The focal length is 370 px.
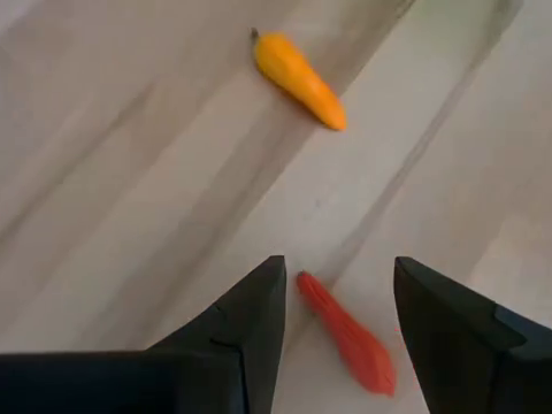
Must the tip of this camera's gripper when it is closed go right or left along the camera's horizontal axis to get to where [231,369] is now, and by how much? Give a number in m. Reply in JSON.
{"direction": "left", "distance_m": 0.026}

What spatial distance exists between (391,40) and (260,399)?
17.4 cm

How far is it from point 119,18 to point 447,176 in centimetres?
17.2

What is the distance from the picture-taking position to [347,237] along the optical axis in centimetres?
16.0

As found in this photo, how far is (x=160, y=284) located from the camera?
0.153 metres

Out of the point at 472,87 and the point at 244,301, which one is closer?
the point at 244,301

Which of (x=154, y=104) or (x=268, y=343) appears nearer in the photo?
(x=268, y=343)

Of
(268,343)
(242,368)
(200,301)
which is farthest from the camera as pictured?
(200,301)

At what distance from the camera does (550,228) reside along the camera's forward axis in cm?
16.4

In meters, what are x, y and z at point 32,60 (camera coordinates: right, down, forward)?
(-0.108, -0.065, 0.174)

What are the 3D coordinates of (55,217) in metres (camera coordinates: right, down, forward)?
(-0.089, 0.004, 0.158)

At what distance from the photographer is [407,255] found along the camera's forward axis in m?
0.159

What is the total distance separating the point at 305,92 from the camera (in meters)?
0.164

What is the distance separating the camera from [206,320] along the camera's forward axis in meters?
0.068

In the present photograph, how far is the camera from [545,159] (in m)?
0.172

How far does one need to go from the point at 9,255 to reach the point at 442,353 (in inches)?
6.31

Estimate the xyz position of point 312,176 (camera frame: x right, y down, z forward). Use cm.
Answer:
(1.6, -1.4, 16.6)

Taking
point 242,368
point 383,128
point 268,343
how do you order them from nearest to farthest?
1. point 242,368
2. point 268,343
3. point 383,128

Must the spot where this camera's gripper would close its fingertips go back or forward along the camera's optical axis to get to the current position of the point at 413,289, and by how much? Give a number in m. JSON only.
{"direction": "back", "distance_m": 0.021}

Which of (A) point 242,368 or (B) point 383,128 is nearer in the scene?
(A) point 242,368

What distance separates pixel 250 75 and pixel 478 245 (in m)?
0.131

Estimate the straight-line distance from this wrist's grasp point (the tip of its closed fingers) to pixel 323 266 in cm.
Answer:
4.9

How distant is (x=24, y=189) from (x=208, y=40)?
10.3 centimetres

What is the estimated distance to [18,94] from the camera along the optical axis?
170 millimetres

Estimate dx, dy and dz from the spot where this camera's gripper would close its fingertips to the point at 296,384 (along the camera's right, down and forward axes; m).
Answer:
(-0.011, 0.051, 0.038)

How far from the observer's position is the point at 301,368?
0.482 feet

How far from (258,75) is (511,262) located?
0.145 metres
